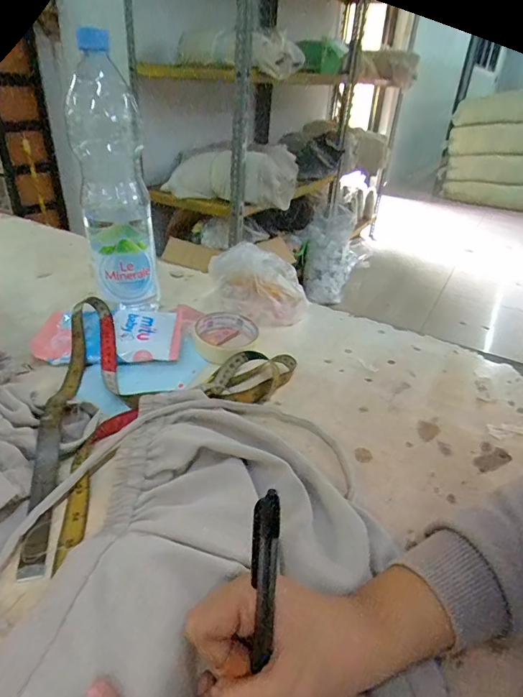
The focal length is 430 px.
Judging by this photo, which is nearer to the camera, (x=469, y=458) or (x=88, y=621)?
(x=88, y=621)

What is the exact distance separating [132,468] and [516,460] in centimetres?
36.0

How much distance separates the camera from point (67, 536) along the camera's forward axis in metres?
0.332

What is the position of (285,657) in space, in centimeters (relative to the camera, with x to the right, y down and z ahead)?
(1.2, 15.9, 22.2)

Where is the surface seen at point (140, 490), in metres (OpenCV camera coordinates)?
(-0.099, 0.116, 0.352)

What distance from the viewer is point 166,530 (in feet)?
1.006

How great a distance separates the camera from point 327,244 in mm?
2229

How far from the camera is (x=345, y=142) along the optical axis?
239.2cm

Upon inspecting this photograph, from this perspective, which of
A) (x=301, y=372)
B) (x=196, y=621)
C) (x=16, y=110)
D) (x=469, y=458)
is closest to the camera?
(x=196, y=621)

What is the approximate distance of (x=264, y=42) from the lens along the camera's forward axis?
1.651 meters

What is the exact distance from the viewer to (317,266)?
2255 millimetres

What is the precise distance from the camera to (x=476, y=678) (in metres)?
0.265

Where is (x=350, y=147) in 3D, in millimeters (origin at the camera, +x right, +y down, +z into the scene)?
(507, -1146, 2461)

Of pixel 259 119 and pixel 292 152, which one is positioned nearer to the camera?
pixel 292 152

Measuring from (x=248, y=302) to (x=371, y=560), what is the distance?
0.379 metres

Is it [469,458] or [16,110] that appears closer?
[469,458]

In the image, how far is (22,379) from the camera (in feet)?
1.670

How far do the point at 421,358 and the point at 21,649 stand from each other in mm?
494

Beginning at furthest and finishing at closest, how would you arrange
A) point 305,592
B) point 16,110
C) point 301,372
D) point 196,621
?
point 16,110
point 301,372
point 305,592
point 196,621

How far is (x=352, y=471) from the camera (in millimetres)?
400

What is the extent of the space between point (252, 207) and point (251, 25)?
0.570 m

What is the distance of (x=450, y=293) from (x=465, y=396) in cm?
195.4
